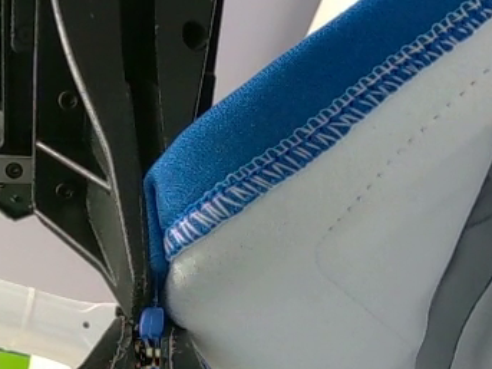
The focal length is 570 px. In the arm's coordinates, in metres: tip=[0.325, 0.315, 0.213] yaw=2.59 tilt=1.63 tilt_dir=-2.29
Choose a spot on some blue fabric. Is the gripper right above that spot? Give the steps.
Blue fabric: pixel (266, 132)
Spot straight below the gripper: (253, 352)
Gap right in the image ≈ 0.058 m
Gap up in the image ≈ 0.009 m
Image right, in the arm's axes = (cos(yaw), sin(yaw)) = (cos(2.59), sin(2.59)) = (-0.852, 0.524)
Image up, in the arm's axes = (-sin(yaw), cos(yaw)) = (-0.524, -0.852)
Move = gap right × image right + gap up × image up = 0.058 × (-0.852, 0.524) + 0.009 × (-0.524, -0.852) = (-0.054, 0.023) m
Target = tip + move = (0.325, 0.315) + (-0.054, 0.023) = (0.271, 0.338) m
Distance to move = √((-0.054)² + 0.023²) = 0.059 m
Lined up (within 0.02 m)? 0.059 ≥ 0.02, so no
